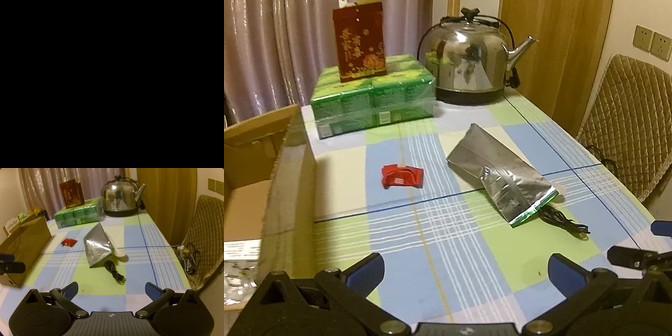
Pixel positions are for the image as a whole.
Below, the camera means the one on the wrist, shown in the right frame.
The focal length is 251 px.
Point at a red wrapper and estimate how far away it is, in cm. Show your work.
Location: (401, 176)
Edges: (382, 176), (423, 176)
Size in the image = 423 - 382 = 41 px
Real size ~ 6.6 cm
Depth = focal length * real size / size in the image = 251 * 6.6 / 41 = 40.4 cm
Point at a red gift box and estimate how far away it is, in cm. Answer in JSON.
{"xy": [359, 40], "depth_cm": 39.9}
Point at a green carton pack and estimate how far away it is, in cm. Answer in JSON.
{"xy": [374, 101], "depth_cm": 45.7}
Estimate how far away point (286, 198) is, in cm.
21.5
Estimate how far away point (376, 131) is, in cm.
48.8
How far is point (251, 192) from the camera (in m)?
0.33
